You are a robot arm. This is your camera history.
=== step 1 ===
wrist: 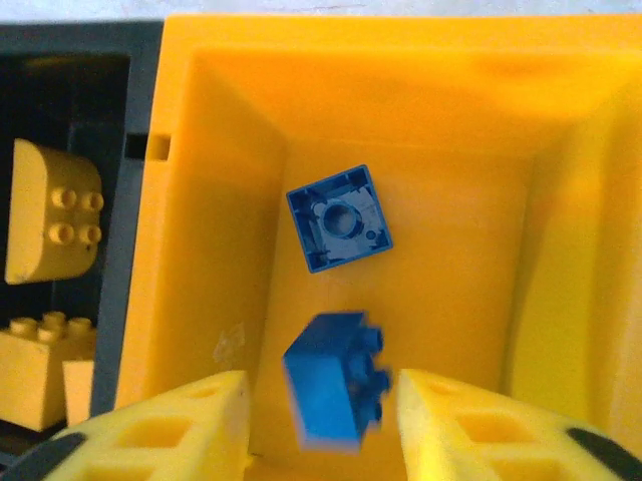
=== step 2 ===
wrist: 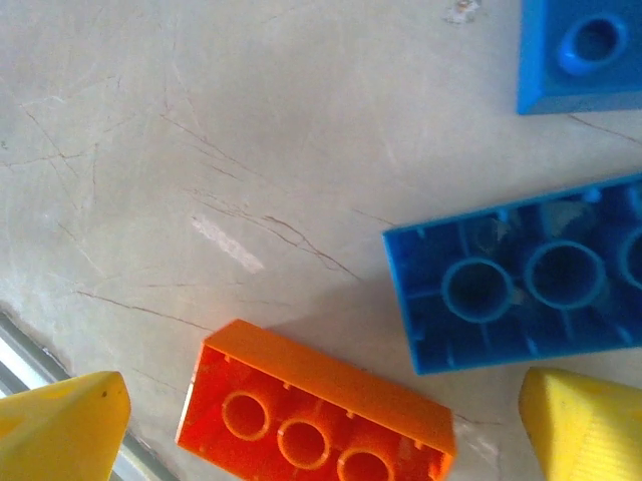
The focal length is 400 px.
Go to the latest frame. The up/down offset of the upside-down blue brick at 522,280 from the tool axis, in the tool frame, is 2.9 cm up.
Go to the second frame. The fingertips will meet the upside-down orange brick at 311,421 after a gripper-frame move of 0.3 cm left, 0.7 cm down and 0.3 cm back.
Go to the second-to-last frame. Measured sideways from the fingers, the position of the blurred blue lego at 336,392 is 0.4 cm right.
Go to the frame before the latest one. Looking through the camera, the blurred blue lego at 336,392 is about 11.6 cm away.
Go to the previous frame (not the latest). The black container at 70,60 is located 11.9 cm from the end effector's fingertips.
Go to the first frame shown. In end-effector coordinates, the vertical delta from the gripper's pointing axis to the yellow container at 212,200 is 3.2 cm up.
